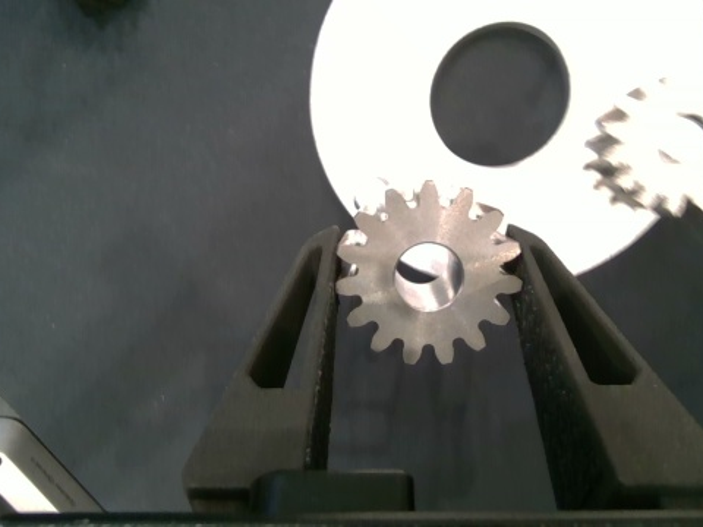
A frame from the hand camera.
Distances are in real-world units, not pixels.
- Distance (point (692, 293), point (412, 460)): 12.8 cm
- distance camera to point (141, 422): 23.0 cm
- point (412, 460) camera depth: 20.2 cm
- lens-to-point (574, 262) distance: 16.8 cm
